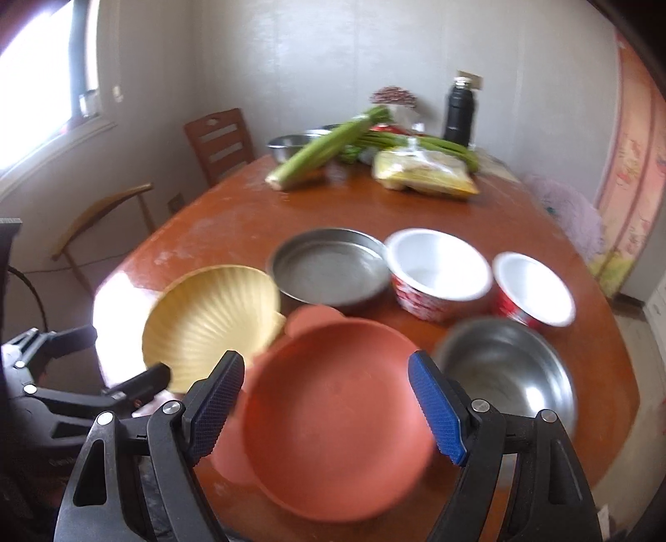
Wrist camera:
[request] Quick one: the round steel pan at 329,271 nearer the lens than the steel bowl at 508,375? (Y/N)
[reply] N
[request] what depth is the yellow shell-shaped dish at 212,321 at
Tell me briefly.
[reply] 24.1 centimeters, roughly.
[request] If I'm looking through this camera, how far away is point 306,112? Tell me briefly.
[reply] Point 306,112 sits about 106.1 centimeters away.
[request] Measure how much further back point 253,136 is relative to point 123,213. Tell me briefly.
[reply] Just about 41.3 centimeters.
